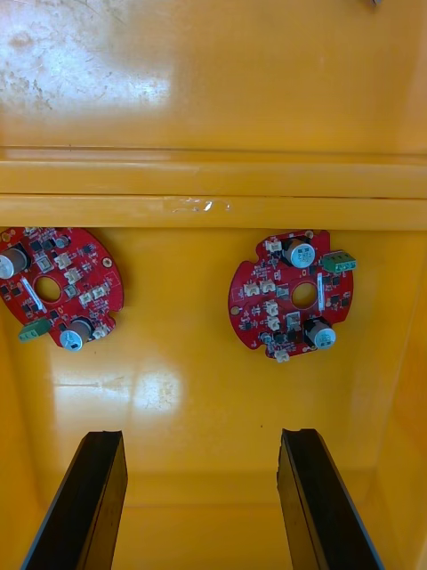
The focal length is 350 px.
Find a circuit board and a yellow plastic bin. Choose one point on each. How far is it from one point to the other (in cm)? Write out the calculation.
Circuit board: pixel (261, 299), depth ≈ 23.4 cm
Yellow plastic bin: pixel (253, 121), depth ≈ 21.0 cm
Difference across the image ≈ 10.9 cm
Depth difference = 23.4 − 21.0 = 2.4 cm
Total distance = √(difference across the image² + depth difference²) = √(10.9² + 2.4²) = 11.2 cm
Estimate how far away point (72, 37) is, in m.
0.19
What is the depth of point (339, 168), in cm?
15.9
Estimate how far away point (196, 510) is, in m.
0.32
